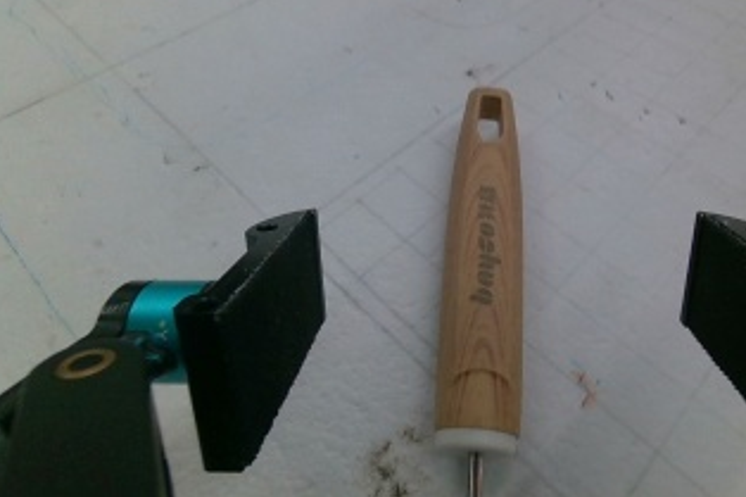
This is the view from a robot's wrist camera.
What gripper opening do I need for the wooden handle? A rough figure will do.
2 cm
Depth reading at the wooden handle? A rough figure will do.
13 cm
